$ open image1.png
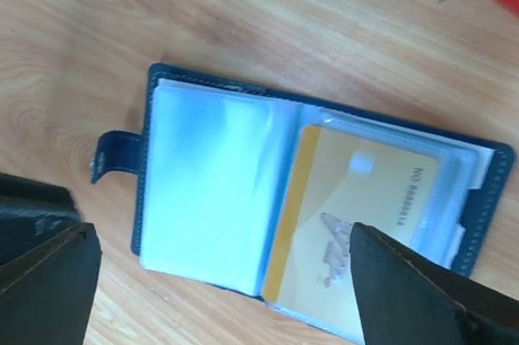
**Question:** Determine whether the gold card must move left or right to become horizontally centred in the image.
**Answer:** left

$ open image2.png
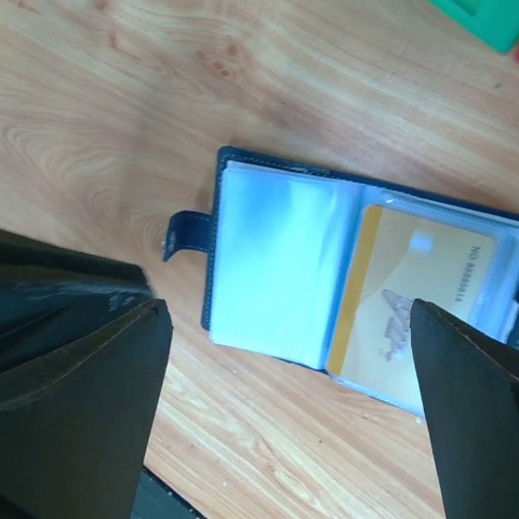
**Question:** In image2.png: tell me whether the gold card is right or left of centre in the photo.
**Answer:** right

